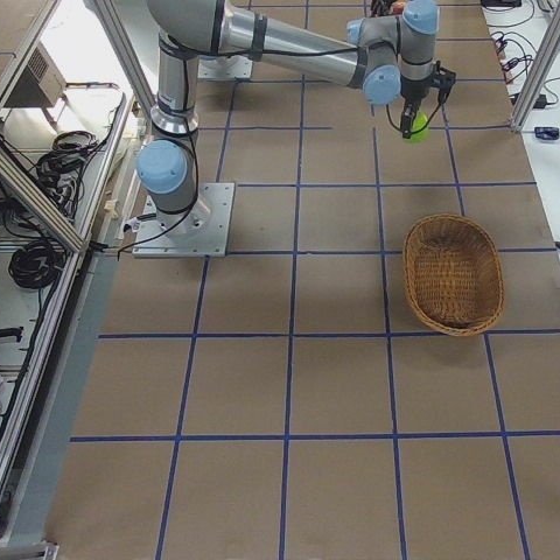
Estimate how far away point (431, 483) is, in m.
0.90
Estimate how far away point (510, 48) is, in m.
1.75
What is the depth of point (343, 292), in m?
1.12
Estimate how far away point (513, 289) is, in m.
1.12
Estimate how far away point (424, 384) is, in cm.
100.2
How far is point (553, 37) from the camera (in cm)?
113.5
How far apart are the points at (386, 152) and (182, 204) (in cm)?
65.0
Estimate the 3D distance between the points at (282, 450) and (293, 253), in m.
0.51
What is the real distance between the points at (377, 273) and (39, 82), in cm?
215.0
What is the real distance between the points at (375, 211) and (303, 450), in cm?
67.3
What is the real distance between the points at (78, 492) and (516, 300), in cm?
109.0
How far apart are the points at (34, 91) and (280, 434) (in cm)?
227.3
